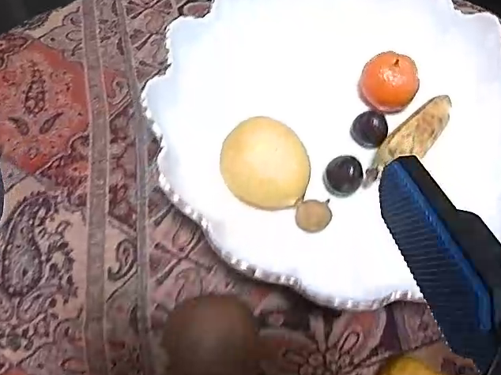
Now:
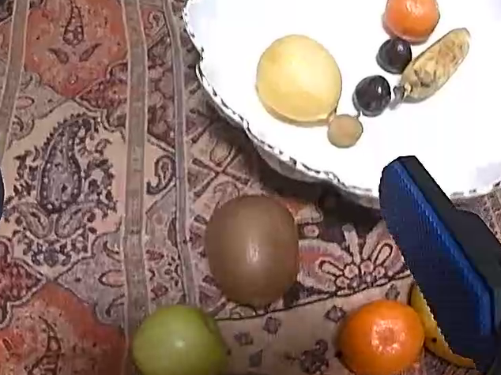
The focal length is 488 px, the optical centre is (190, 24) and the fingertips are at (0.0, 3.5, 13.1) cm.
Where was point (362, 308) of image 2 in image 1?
out of view
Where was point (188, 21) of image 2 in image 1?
[147, 105]
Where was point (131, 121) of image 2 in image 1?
[92, 202]
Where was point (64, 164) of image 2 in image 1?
[24, 246]
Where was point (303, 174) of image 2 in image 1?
[264, 271]
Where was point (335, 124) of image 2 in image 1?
[302, 210]
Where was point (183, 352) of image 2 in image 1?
out of view
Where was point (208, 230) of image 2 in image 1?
[169, 320]
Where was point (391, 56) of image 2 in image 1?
[366, 130]
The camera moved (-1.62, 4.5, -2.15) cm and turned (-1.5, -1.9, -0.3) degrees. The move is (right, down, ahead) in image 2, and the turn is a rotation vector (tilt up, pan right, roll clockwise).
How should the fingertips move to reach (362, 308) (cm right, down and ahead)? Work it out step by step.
In image 1: out of view, so can't triangulate
Depth by eye ≈ 21.9 cm
Right of the camera ≈ 9.3 cm
Down from the camera ≈ 15.4 cm
From the fingertips = (right, down, depth) - fingertips = (9.3, 15.4, 21.9) - (0.0, 3.5, 13.1) = (9.3, 11.9, 8.8) cm
Would the fingertips close on that exact spot? no
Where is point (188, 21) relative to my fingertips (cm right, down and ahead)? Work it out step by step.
In image 1: (147, 105)
Lens distortion: small
Corrected for the turn = (147, 105) rotated by (1.5, 1.9, 0.3) degrees = (163, 92)
Disparity in y = 92 - 21 = 71 px
Pixels from centre = 92 - 24 = 68 px
Depth = (focal length · move down - pixels from centre · move ahead) / disparity = (488 · 4.5 - 68 · (-2.15)) / 71 = (2196 - (-146.2)) / 71 = 2342.2 / 71 = 33.0 cm
Right of the camera = (x - centre x) · depth / focal length = (188 - 190) · 33.0 / 488 = -0.1 cm
Down from the camera = (y - centre y) · depth / focal length = (21 - 24) · 33.0 / 488 = -0.2 cm
From the fingertips = (right, down, depth) - fingertips = (-0.1, -0.2, 33.0) - (0.0, 3.5, 13.1) = (-0.1, -3.7, 19.9) cm
Would the fingertips close on that exact spot? no
